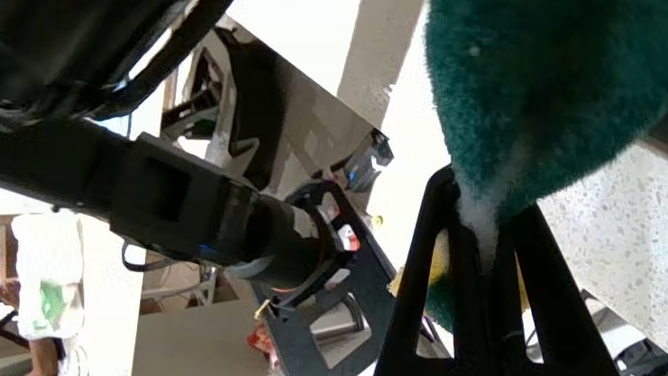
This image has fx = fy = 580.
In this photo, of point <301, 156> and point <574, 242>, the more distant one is point <301, 156>.
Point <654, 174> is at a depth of 31.1 centimeters.
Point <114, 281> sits 144.8 centimeters from the camera.
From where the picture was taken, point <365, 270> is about 59.0 centimeters away.
